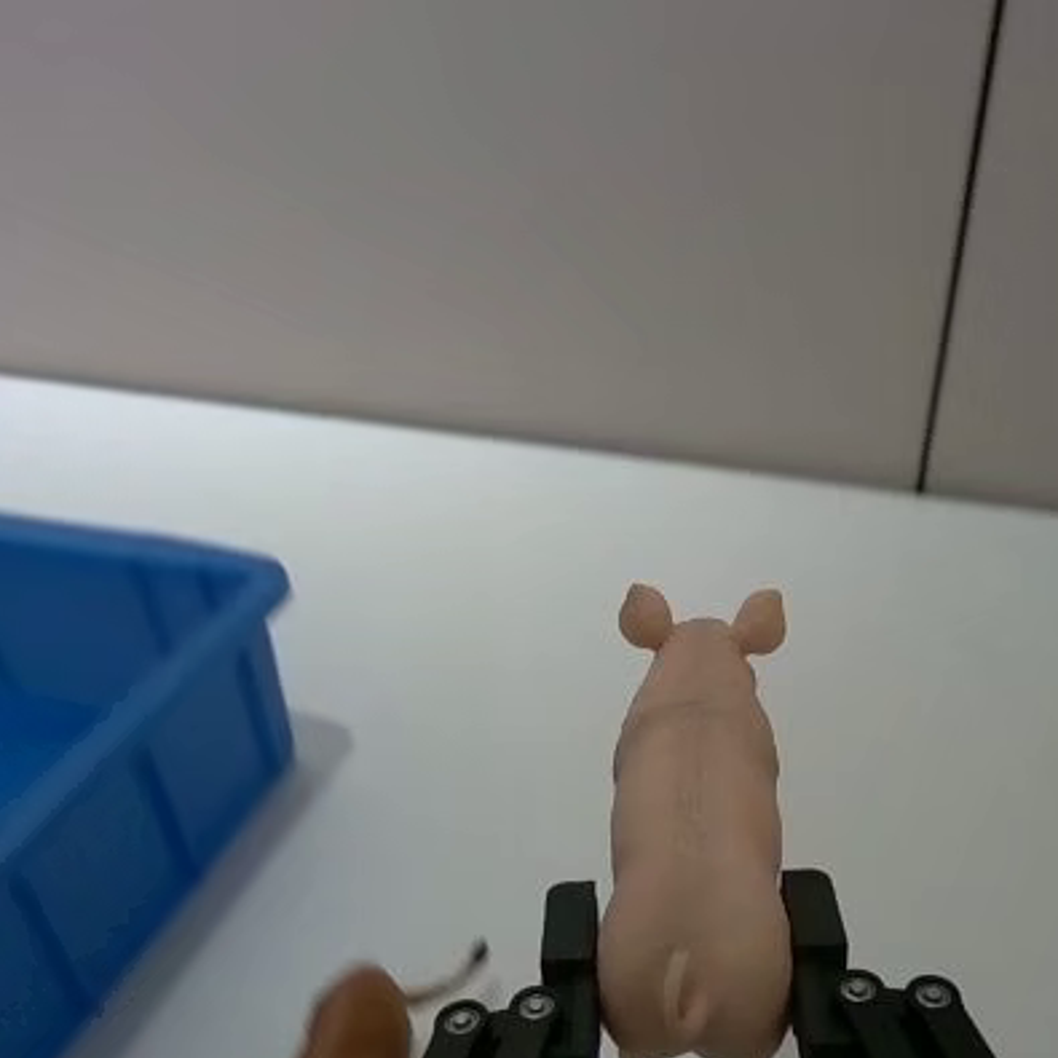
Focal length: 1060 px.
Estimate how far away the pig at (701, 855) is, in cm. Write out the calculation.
Actual size ≈ 2.7 cm
Opposite edges: (612, 852), (781, 859)
Apparent size = sqrt((781 - 612)^2 + (859 - 852)^2) = 169 px
Distance from the camera = focal length * actual size / apparent size = 1060 * 2.7 / 169 = 16.9 cm
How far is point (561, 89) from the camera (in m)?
0.454
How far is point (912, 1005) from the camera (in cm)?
15.0
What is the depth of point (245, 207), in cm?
52.5
